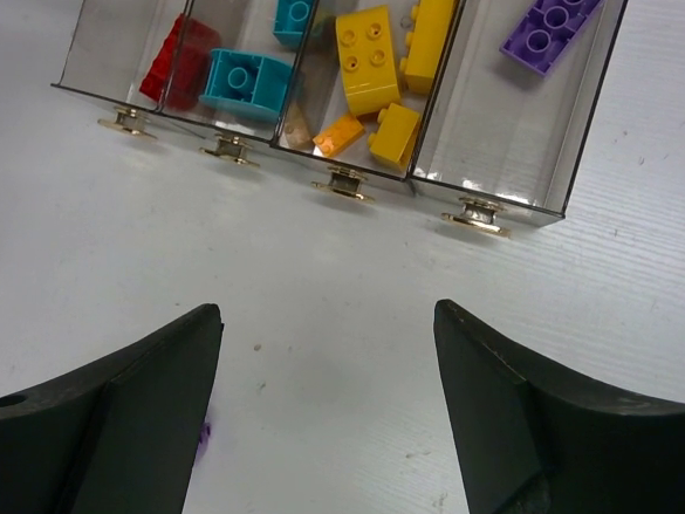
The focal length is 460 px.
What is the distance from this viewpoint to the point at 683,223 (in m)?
0.26

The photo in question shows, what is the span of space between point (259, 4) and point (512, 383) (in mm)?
332

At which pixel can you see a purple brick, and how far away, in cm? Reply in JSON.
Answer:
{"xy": [556, 18], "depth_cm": 26.4}

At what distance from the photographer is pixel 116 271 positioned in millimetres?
355

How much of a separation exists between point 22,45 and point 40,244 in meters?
0.17

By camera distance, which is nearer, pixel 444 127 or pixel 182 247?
pixel 444 127

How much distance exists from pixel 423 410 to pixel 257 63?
0.24 metres

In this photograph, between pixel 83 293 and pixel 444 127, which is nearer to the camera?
pixel 444 127

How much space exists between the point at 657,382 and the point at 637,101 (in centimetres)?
16.5

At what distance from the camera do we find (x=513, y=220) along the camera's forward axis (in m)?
0.28

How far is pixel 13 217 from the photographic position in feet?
1.25

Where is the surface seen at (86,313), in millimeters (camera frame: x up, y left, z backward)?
(-44, 201, -361)

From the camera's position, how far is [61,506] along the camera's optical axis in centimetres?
6.8

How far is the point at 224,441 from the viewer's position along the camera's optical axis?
1.086 feet

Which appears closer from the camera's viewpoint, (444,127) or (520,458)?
(520,458)

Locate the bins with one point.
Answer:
(481, 190)

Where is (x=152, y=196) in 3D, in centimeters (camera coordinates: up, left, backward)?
(4.6, 14.3, -34.8)

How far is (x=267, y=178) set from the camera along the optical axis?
0.33 m

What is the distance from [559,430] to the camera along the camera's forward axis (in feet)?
0.21
